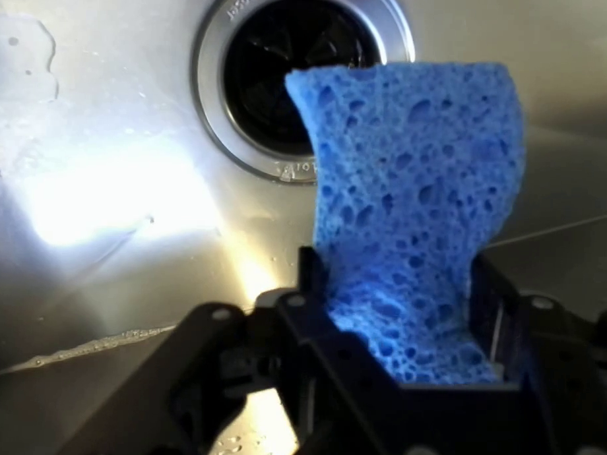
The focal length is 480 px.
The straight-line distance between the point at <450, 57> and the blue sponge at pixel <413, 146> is 142 millimetres.
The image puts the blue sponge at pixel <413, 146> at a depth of 147 millimetres.
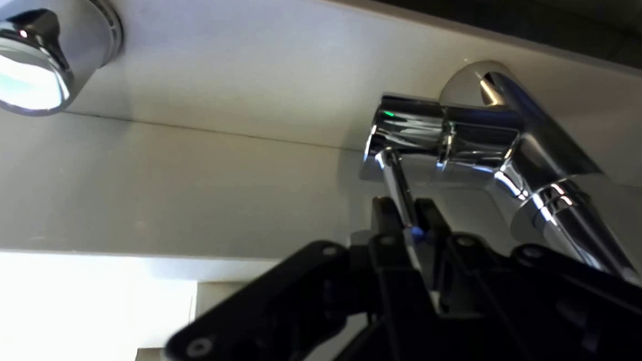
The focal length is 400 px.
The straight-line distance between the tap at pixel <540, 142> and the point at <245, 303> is 176 millimetres.
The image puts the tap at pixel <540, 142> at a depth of 203 millimetres.
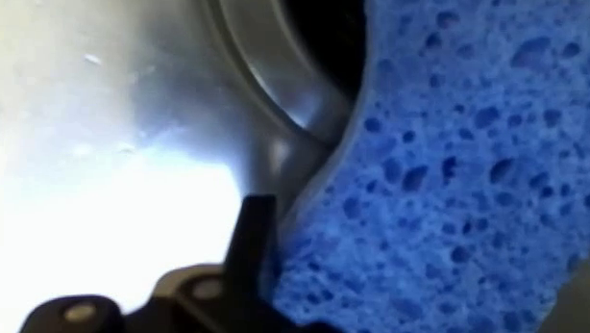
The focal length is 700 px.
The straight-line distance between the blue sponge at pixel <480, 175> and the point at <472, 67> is 23 millimetres.
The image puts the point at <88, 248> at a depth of 173 millimetres.
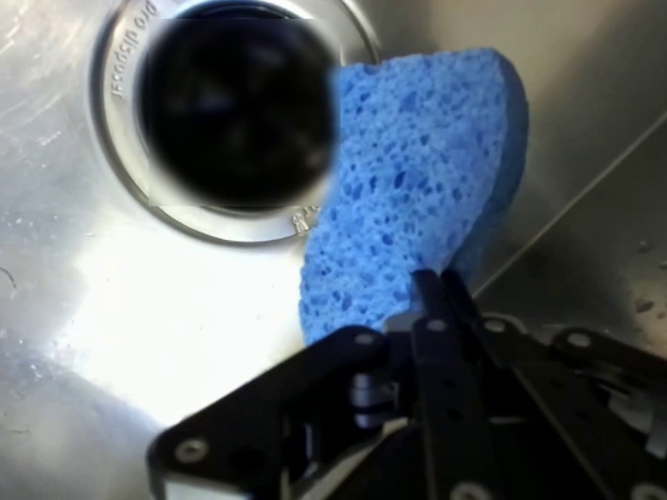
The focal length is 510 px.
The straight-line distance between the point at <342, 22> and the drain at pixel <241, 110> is 66 millimetres.
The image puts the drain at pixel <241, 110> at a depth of 243 millimetres.
